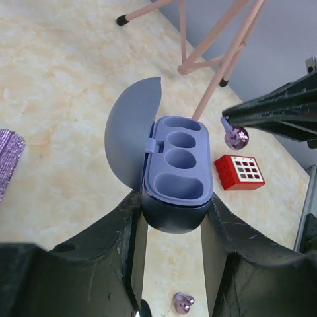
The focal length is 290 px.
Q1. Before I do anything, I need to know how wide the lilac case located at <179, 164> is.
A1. ~6 centimeters

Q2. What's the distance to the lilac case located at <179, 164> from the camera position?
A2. ~12 centimeters

